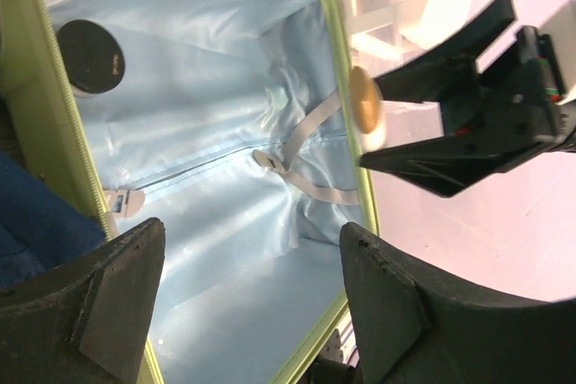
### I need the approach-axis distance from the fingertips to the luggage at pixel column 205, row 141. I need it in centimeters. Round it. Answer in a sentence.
It's 24 cm.

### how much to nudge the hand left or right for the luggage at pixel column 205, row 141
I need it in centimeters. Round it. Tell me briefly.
From here, 6 cm to the left.

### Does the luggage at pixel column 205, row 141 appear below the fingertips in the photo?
No.

